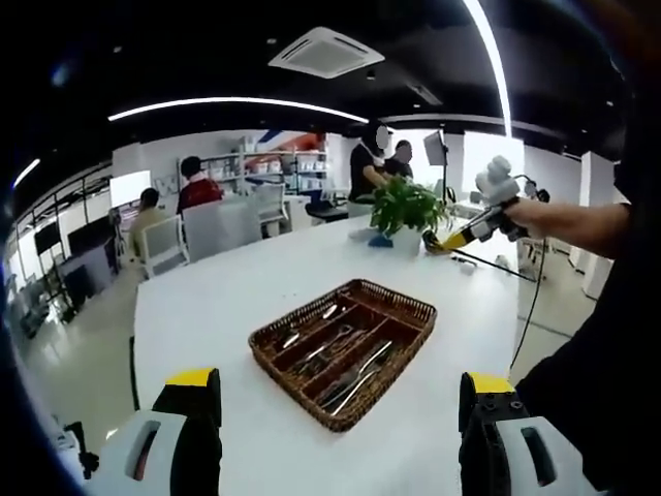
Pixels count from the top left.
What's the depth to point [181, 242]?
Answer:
Estimated at 161.6 centimetres.
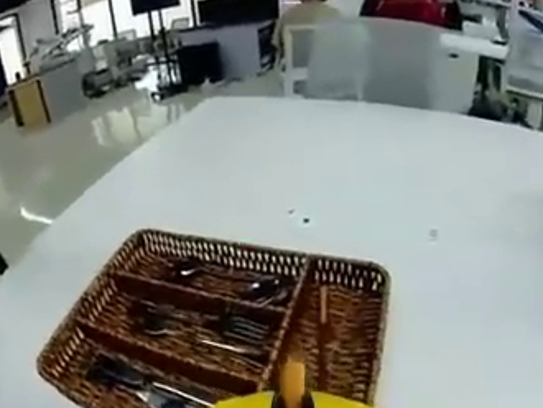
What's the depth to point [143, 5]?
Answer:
Estimated at 337.6 centimetres.
